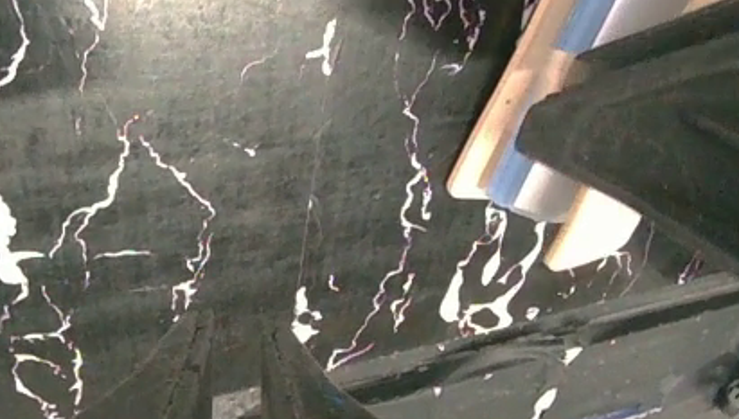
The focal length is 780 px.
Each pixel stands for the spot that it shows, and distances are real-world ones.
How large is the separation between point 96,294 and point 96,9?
0.290 ft

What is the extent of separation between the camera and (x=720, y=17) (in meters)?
0.186

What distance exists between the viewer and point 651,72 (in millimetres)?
172

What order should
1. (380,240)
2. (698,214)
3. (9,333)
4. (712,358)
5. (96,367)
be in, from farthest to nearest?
(712,358) → (380,240) → (96,367) → (9,333) → (698,214)

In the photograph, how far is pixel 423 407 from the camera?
1.151ft

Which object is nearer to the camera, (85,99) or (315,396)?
(315,396)

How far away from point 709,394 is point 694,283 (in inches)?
4.61

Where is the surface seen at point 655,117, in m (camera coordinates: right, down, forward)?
(0.059, -0.019, 0.176)

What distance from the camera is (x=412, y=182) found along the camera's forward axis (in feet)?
0.866

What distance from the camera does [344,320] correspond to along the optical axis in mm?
287

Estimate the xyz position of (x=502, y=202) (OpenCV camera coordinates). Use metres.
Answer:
(0.042, -0.002, 0.263)

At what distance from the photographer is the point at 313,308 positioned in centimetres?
27.5

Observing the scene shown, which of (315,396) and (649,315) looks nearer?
(315,396)

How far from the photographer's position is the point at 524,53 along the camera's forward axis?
248 millimetres

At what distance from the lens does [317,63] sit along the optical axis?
0.219 metres

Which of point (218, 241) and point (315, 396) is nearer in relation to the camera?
point (315, 396)

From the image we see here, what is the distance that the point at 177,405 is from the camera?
0.101 meters

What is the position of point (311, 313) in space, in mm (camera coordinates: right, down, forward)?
(-21, 37, 276)

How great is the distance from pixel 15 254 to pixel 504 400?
9.75 inches

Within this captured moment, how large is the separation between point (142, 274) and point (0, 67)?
7.9 centimetres

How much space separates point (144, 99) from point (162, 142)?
14 millimetres

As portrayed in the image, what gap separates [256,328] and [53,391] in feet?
0.234

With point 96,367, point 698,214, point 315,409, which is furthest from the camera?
point 96,367
